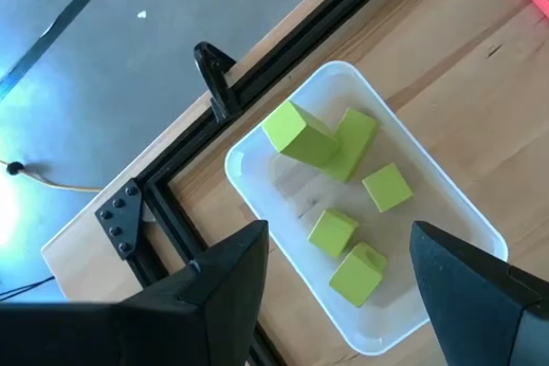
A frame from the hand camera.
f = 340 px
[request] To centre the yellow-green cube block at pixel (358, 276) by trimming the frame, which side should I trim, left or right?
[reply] left
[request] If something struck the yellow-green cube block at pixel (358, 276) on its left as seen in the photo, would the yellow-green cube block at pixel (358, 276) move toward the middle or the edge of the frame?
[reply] the edge
